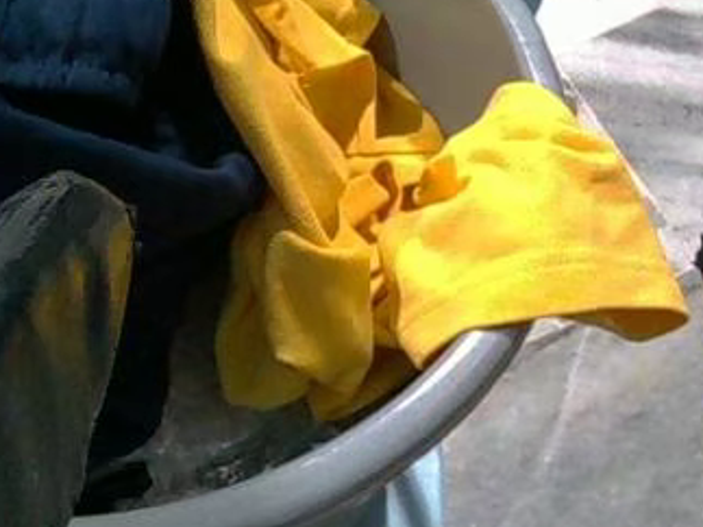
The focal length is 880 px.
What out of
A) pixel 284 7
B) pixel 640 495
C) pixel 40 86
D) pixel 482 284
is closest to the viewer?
pixel 40 86

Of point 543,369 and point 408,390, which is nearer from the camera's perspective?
point 408,390

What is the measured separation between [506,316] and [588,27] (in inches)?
39.36

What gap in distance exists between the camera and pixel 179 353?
293 mm

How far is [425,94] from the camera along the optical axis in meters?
0.39

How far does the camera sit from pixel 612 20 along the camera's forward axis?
3.822 ft

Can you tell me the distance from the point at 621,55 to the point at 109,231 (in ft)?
3.73

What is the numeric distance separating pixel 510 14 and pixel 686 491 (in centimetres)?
65.1

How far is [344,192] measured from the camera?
302mm

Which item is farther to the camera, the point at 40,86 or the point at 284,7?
the point at 284,7

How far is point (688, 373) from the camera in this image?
2.979ft

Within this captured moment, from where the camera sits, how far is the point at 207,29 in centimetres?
25.1

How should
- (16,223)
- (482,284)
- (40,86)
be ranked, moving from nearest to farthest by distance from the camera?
(16,223) < (40,86) < (482,284)

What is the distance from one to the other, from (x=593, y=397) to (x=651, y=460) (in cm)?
7.9

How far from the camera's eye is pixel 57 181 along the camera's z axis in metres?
0.10

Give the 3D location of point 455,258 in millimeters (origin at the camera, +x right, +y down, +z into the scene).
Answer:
(32, -2, 272)

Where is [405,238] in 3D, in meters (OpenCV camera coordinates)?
(0.018, -0.008, 0.291)

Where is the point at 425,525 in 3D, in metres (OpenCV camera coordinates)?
(0.045, 0.160, 0.555)

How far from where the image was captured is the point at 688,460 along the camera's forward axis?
33.79 inches

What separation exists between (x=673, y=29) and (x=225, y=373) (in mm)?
1050

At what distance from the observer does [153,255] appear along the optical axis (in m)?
0.24

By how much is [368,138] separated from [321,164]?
0.10m
